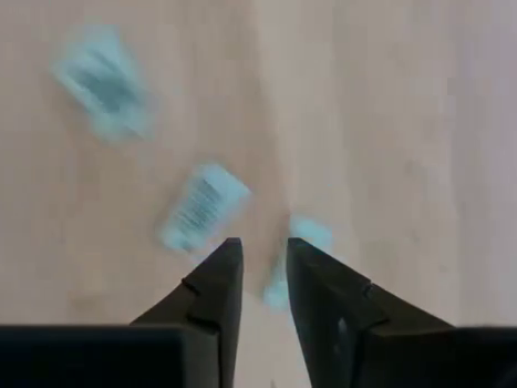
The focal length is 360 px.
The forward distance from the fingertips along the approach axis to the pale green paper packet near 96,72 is 4 inches.
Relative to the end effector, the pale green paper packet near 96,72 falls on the left.
